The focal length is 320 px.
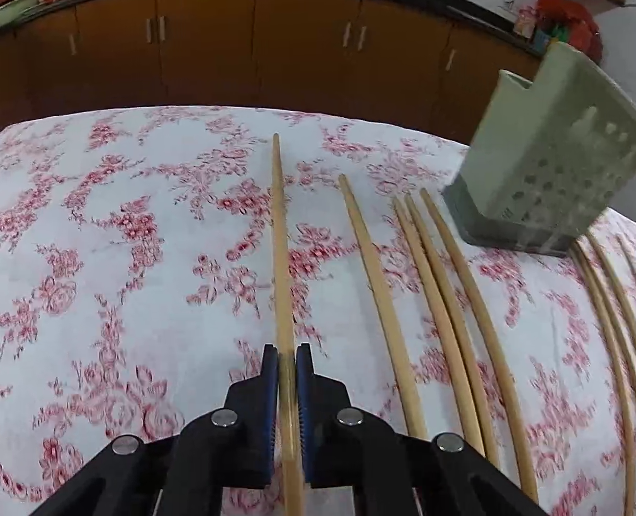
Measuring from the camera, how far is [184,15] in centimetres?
86.6

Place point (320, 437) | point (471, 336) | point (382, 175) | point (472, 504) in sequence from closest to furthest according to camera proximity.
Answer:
point (472, 504)
point (320, 437)
point (471, 336)
point (382, 175)

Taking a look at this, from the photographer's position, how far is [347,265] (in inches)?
6.49

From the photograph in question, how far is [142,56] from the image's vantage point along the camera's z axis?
95.9 centimetres

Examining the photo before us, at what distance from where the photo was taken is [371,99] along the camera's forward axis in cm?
122.1

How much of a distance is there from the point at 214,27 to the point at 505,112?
119.7 centimetres

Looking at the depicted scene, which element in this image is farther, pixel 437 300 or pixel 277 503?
pixel 437 300

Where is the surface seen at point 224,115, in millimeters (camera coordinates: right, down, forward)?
(-73, -117, 235)

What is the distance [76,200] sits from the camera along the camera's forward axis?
0.160 metres

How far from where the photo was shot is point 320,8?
911 millimetres

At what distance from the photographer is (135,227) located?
156 mm

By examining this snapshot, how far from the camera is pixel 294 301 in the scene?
14.6 cm

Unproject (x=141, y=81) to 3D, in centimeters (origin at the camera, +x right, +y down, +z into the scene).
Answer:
(-70.9, -75.5, 104.6)

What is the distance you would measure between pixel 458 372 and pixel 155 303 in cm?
14.4

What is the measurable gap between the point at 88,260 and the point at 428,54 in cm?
135.2

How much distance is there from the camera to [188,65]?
103.8 centimetres

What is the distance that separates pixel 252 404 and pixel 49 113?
1754mm

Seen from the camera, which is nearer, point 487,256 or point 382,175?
point 487,256

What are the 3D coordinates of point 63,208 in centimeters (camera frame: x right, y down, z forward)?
(-15.8, -3.4, 15.4)

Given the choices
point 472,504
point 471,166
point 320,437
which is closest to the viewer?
point 472,504

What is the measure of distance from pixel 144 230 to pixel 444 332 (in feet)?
0.540

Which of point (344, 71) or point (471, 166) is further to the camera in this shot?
point (344, 71)

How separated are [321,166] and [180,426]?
0.578 ft
